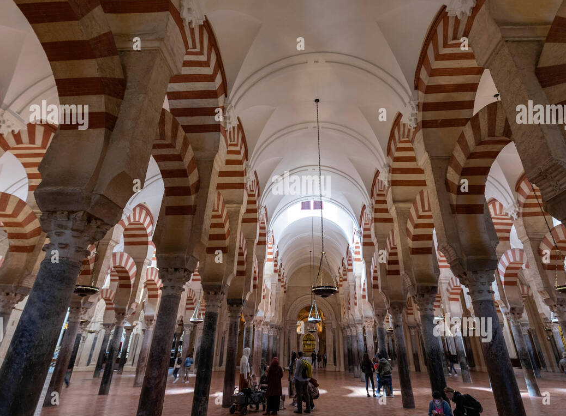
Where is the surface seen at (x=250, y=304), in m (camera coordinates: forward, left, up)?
(10.72, 0.99, -3.04)

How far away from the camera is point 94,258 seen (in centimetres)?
826

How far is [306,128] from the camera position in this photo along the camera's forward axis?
9181 millimetres

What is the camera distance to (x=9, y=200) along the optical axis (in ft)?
21.7

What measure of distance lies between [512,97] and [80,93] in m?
3.66

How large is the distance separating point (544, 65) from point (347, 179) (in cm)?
813

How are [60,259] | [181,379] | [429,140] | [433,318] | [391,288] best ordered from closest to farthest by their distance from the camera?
[60,259], [429,140], [433,318], [391,288], [181,379]

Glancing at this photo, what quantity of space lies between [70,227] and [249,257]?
262 inches

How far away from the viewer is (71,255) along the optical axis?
2.51 m

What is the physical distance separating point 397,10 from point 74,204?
538 centimetres

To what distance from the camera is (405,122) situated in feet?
18.8

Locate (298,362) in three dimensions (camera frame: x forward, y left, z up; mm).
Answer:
(5572, -273, -2549)

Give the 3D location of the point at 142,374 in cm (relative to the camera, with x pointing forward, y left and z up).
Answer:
(1033, 417, -497)

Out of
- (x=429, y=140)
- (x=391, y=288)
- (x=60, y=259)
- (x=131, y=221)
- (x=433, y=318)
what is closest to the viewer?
(x=60, y=259)

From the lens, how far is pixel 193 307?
14.1m

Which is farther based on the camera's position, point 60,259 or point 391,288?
point 391,288

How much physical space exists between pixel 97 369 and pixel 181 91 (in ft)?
43.4

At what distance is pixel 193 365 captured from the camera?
16765mm

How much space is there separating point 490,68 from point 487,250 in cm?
215

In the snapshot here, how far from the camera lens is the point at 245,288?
8.73 metres

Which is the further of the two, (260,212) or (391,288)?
(260,212)

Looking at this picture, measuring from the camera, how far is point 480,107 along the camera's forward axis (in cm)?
658

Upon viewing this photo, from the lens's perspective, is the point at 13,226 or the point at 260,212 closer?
the point at 13,226
